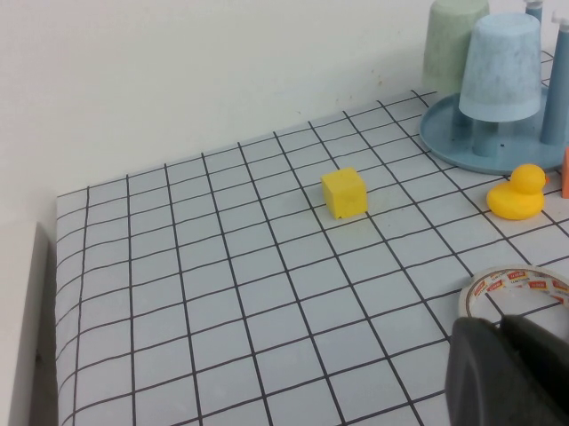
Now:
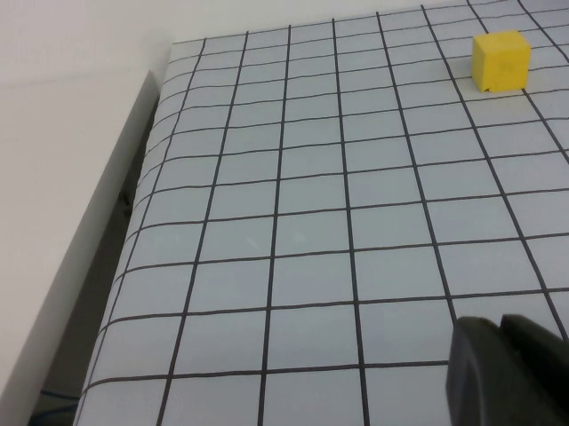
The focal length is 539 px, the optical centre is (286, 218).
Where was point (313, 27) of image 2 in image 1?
[186, 164]
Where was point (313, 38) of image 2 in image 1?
[189, 176]
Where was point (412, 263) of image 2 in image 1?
[313, 397]
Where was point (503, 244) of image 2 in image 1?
[375, 365]
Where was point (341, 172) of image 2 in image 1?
[241, 317]
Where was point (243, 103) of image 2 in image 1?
[140, 256]
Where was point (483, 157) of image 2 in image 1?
[347, 284]
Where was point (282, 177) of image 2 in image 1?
[192, 332]
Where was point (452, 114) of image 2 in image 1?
[318, 243]
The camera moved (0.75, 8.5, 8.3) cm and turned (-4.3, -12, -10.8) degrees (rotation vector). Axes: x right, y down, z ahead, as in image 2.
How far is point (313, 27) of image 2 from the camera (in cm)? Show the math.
In image 1: (186, 164)
Lens distortion: small
With the camera's turn undone = (186, 164) rotated by (4.3, 12, 10.8) degrees = (315, 117)
Shift in y = 117 - 27 = 90 px
Pixels from centre = 117 - 218 = -101 px
Depth = (focal length * move down - pixels from centre * move ahead) / shift = (539 * 8.5 - (-101) * 8.3) / 90 = (4581.5 - (-838.3)) / 90 = 5419.8 / 90 = 60.2 cm
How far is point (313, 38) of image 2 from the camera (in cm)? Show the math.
In image 1: (189, 176)
Lens distortion: small
With the camera's turn undone = (189, 176) rotated by (4.3, 12, 10.8) degrees = (315, 129)
Shift in y = 129 - 38 = 91 px
Pixels from centre = 129 - 218 = -89 px
Depth = (focal length * move down - pixels from centre * move ahead) / shift = (539 * 8.5 - (-89) * 8.3) / 91 = (4581.5 - (-738.7)) / 91 = 5320.2 / 91 = 58.5 cm
